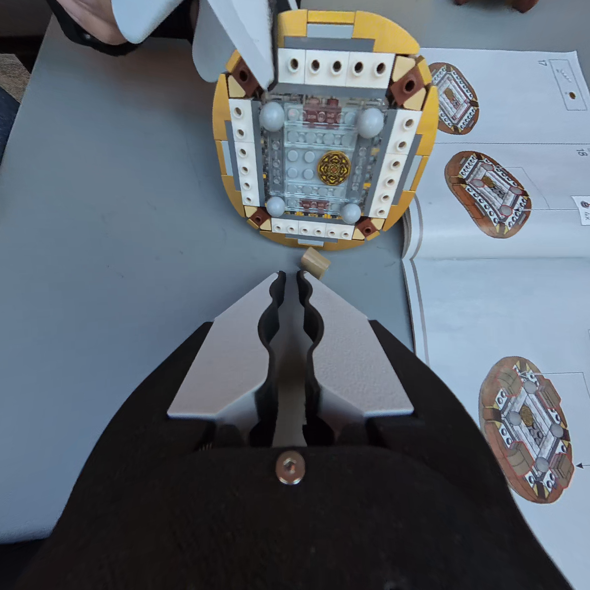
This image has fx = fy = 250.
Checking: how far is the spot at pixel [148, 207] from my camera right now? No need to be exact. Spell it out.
one hundred sixty-four millimetres
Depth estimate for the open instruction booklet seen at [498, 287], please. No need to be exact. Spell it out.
one hundred fifty-nine millimetres
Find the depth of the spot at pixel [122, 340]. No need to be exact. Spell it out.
one hundred forty-three millimetres
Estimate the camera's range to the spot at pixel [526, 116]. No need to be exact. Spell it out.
one hundred ninety-five millimetres
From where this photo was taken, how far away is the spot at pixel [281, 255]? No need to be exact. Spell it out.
one hundred sixty millimetres
